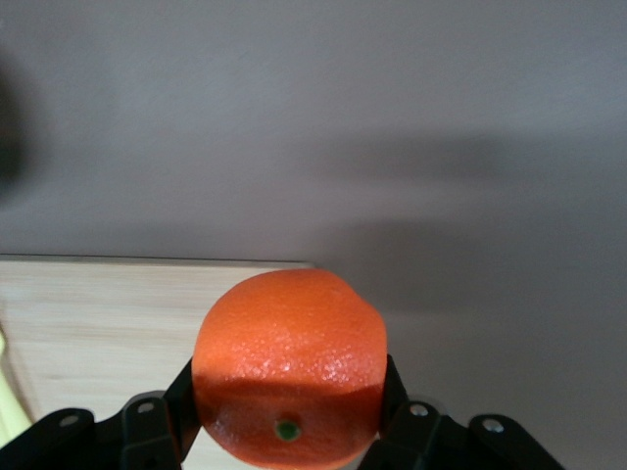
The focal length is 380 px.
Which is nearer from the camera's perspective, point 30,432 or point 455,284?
point 30,432

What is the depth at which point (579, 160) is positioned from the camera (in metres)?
0.268

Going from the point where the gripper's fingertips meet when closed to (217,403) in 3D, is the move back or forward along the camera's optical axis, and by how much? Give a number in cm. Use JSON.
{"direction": "back", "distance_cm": 4.5}

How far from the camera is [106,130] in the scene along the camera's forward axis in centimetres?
27.4

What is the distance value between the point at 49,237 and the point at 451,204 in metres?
0.314

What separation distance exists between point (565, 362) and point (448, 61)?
0.856ft

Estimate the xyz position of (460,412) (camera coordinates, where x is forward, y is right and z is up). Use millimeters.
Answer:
(333, 128, -153)

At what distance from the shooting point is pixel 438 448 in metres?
0.102

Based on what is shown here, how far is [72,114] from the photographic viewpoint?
0.272 m

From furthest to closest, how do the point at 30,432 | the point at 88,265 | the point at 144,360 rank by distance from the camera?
the point at 144,360 > the point at 88,265 > the point at 30,432

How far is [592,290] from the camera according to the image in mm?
296

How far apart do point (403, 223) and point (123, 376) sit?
26.5 centimetres

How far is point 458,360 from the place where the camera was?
318mm

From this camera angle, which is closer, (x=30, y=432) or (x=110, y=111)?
(x=30, y=432)

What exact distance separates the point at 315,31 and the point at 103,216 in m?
0.209

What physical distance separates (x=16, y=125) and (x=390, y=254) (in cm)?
29.3

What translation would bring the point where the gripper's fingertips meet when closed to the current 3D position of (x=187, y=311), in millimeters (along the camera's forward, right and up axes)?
(136, -92, 5)

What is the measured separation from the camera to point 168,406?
4.58 inches

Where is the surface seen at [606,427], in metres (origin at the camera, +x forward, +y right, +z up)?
(0.331, 0.255, -0.165)

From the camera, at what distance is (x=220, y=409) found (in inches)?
4.69

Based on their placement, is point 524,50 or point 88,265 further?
point 88,265

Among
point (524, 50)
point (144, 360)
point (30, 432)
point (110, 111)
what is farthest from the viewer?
point (144, 360)

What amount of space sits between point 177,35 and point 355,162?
0.148 m

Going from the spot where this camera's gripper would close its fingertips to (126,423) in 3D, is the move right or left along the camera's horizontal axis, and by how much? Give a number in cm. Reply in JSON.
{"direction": "left", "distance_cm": 4.2}

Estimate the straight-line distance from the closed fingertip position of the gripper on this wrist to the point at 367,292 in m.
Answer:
0.150

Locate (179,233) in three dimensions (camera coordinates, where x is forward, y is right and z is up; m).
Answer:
(0.295, -0.106, 0.004)

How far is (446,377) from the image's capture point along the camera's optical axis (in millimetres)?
323
